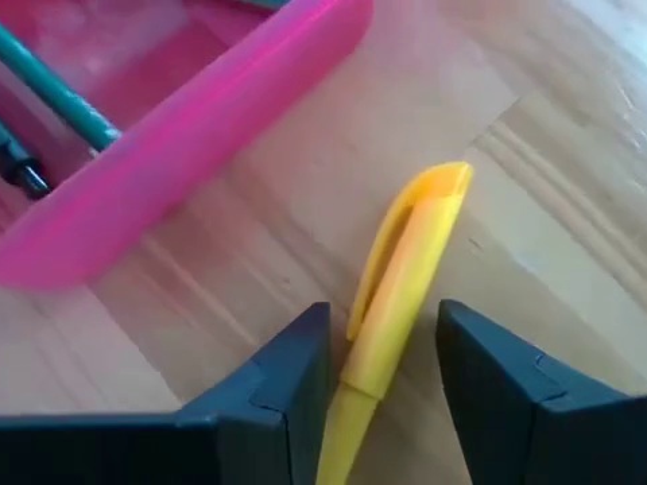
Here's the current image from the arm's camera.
Q: Is the camera closer to the spot at pixel 305,341 than to the yellow pen near 394,288?
A: yes
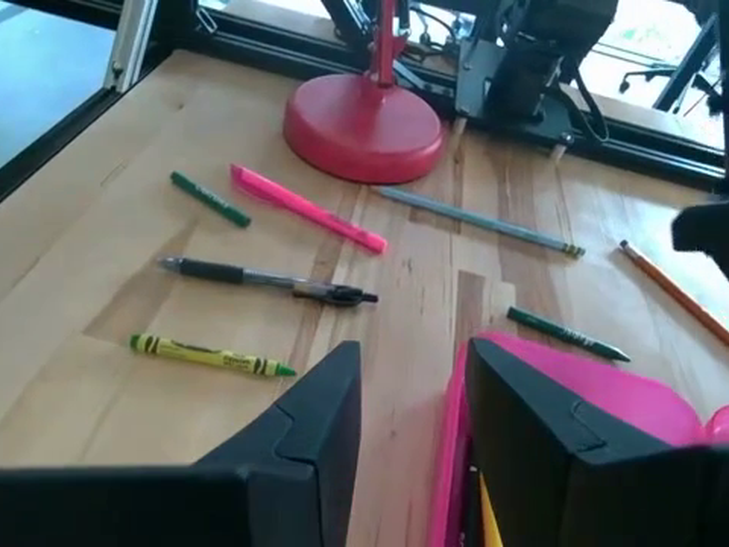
Q: Is the camera closer to the yellow-green crayon near 211,354 than to the green crayon near 208,198?
A: yes
